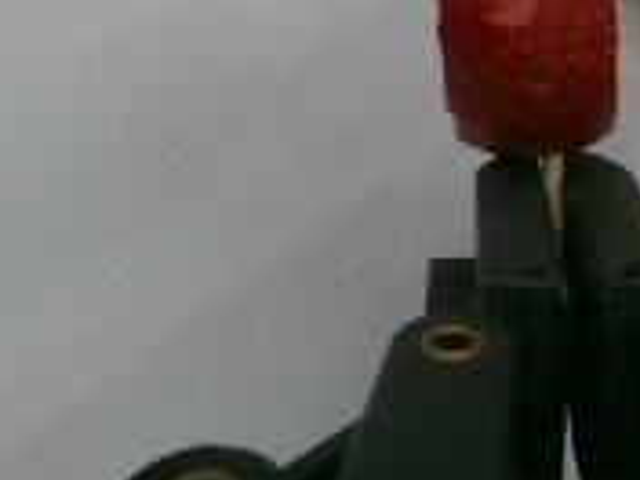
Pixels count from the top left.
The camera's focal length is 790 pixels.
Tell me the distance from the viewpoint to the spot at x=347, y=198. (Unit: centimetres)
14.5cm
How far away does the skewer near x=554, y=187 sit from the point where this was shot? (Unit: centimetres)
8.5cm
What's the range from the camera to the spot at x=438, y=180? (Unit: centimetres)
14.5cm
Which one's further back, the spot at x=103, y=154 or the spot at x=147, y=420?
the spot at x=103, y=154
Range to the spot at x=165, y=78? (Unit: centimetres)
16.1cm
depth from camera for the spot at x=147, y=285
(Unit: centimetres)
14.0cm
